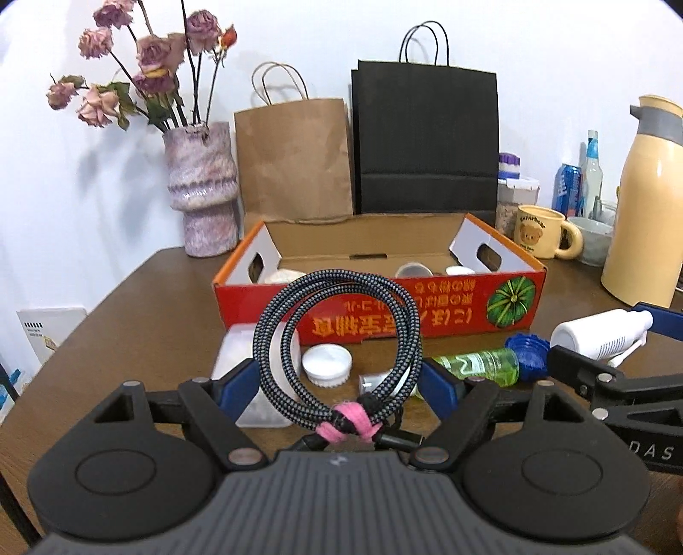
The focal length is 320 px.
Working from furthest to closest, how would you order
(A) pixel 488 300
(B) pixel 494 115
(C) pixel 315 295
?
1. (B) pixel 494 115
2. (A) pixel 488 300
3. (C) pixel 315 295

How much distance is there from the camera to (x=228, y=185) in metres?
0.529

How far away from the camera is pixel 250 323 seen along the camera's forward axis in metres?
0.296

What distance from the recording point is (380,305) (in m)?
0.289

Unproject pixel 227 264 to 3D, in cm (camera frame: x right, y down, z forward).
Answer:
(-11.7, -2.1, 31.8)

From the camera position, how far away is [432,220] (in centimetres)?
49.0

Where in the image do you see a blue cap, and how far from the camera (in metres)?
(527, 348), 0.254 metres

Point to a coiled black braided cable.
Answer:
[262,343]

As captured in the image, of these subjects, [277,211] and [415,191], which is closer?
[415,191]

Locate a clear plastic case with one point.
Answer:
[233, 354]

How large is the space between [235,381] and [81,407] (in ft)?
0.811

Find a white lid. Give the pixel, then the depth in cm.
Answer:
(327, 363), 26.2 cm

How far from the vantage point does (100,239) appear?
25.33 inches

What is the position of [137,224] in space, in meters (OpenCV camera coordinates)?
(-0.479, -0.144, 0.636)

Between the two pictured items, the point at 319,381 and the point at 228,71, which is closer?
the point at 319,381

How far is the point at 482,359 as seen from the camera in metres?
0.229

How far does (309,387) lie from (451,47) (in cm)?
68.5

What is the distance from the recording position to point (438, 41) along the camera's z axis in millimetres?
495

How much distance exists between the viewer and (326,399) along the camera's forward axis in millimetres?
247

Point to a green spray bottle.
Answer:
[483, 365]

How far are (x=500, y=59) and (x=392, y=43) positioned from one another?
0.253 meters

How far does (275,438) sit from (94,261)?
779mm

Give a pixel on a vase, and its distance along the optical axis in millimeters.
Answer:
[201, 188], 494 millimeters
